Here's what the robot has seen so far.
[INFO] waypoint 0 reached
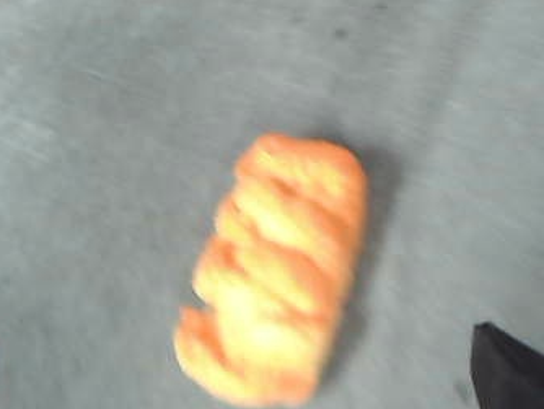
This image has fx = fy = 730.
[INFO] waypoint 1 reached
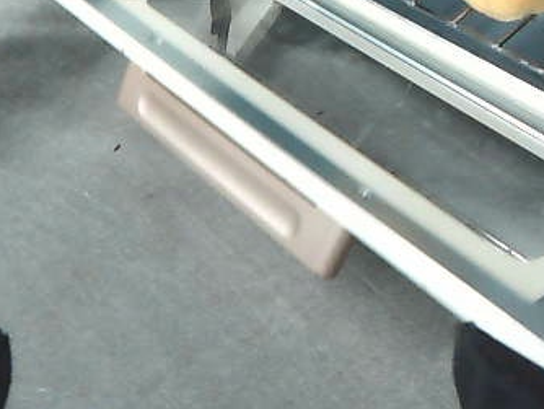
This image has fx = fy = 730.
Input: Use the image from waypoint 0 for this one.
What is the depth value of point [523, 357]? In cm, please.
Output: Point [523, 357] is at a depth of 11 centimetres.
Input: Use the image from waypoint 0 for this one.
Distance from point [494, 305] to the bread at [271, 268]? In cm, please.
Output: The straight-line distance between the bread at [271, 268] and point [494, 305] is 9 centimetres.
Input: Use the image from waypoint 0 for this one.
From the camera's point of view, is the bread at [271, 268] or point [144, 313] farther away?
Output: Of point [144, 313] and the bread at [271, 268], the more distant from the viewpoint is point [144, 313].
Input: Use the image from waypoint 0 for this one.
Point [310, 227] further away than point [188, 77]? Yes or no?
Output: no
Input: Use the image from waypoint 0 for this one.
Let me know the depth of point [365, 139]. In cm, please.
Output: Point [365, 139] lies at roughly 33 centimetres from the camera.
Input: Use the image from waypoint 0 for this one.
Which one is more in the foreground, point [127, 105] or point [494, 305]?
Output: Weighing point [127, 105] against point [494, 305] for camera distance, the nearer is point [494, 305].
